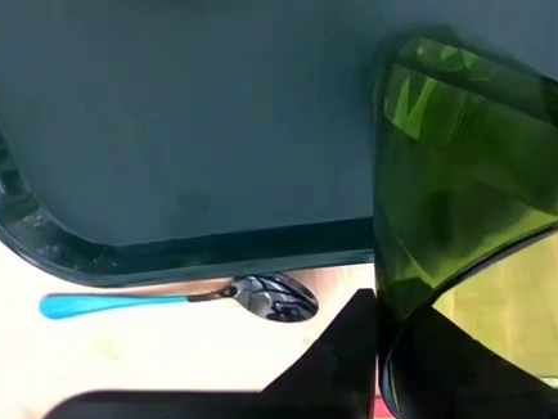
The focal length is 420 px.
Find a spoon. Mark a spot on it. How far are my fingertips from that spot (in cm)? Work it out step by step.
Where the fingertips would meet: at (375, 302), depth ≈ 10.9 cm
Spoon: at (270, 294), depth ≈ 27.2 cm
Ahead = object depth − fingertip depth = 27.2 − 10.9 = 16.3 cm
Right of the fingertips ≈ -5.3 cm
Down from the fingertips ≈ 2.3 cm
Distance = √(ahead² + right² + down²) = √(16.3² + (-5.3)² + 2.3²) = 17.3 cm
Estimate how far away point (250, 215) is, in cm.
25.6
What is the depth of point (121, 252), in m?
0.264
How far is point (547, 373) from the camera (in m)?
0.117
